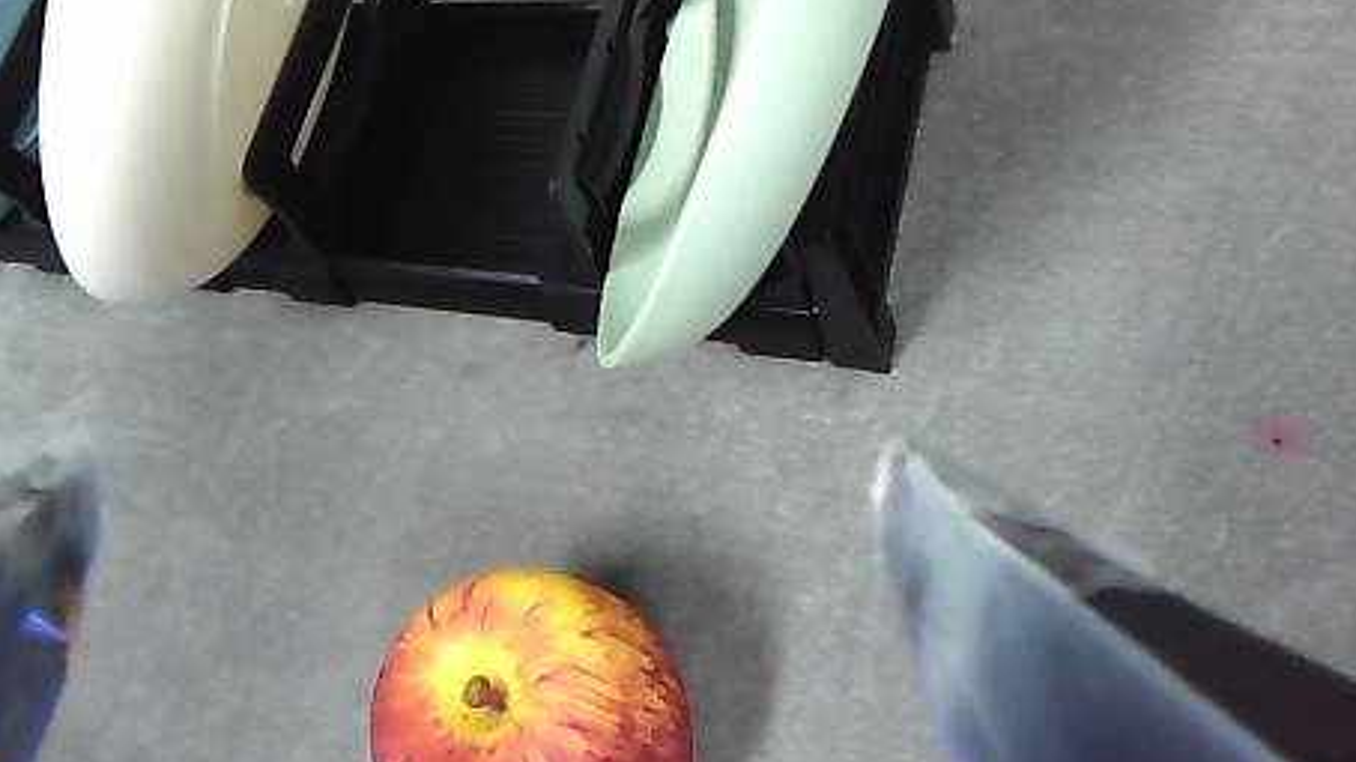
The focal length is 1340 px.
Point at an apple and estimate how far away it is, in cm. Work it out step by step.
Pixel: (527, 709)
Edge pixels: (371, 702), (690, 727)
Apparent span = sqrt((690 - 371)**2 + (727 - 702)**2) = 320 px
Physical span ~ 7.4 cm
Depth = focal length * physical span / apparent span = 1340 * 7.4 / 320 = 31.0 cm
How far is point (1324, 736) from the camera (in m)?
0.08
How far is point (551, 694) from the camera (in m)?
0.30
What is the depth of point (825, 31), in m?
0.24
